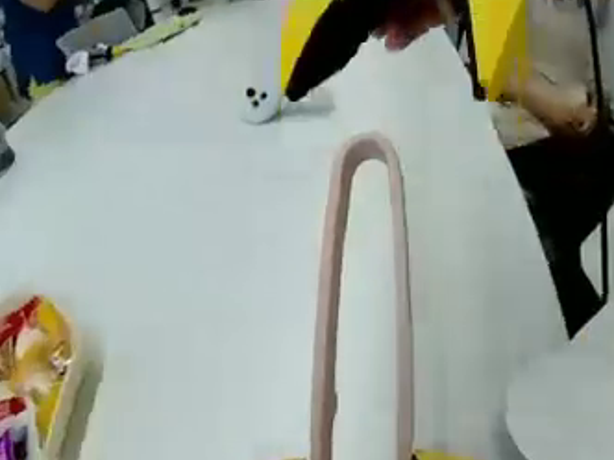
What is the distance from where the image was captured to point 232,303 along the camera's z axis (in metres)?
0.305

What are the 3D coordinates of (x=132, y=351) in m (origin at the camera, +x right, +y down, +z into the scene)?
(-0.143, 0.093, 0.282)

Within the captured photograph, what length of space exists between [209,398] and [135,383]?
0.065 m

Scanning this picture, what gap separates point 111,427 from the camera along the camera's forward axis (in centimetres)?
23.5

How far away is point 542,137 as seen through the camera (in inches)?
32.44

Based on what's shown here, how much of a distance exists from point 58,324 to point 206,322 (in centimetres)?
14.1

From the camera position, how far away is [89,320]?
312mm

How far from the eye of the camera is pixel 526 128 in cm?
85.2

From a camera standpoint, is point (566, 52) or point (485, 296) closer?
point (485, 296)

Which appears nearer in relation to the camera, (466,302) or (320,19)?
(320,19)

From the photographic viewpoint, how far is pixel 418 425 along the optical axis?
21.3cm

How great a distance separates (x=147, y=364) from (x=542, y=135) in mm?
957

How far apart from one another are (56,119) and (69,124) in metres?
0.111

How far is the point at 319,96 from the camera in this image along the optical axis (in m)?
0.563

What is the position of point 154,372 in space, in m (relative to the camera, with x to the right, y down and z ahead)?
(-0.118, 0.103, 0.266)

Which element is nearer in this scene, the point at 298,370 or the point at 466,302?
the point at 298,370

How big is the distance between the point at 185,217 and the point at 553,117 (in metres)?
0.905

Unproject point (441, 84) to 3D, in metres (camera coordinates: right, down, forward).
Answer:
(0.212, -0.245, 0.586)

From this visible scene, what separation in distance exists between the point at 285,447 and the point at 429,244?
0.668 feet

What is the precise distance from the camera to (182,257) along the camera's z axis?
1.160 ft

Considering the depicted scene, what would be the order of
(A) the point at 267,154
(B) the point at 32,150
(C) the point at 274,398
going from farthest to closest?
(B) the point at 32,150
(A) the point at 267,154
(C) the point at 274,398

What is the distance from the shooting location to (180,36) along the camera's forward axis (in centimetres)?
115.7

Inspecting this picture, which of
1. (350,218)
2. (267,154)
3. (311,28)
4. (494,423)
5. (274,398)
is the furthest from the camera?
(267,154)
